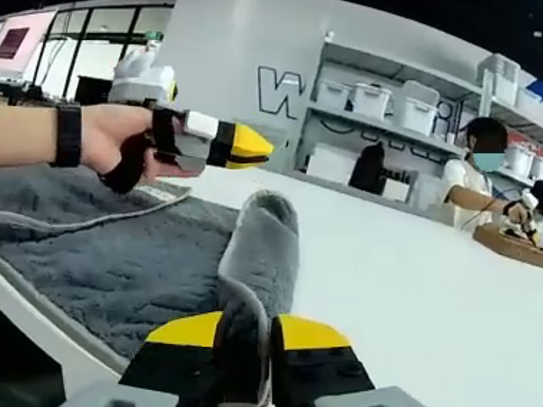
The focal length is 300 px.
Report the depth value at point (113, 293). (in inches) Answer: Approx. 6.3 inches
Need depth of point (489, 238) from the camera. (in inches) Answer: Approx. 34.5 inches
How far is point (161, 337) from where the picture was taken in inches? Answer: Approx. 3.3 inches
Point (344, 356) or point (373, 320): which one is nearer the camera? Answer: Point (344, 356)
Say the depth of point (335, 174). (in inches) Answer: Approx. 98.8 inches
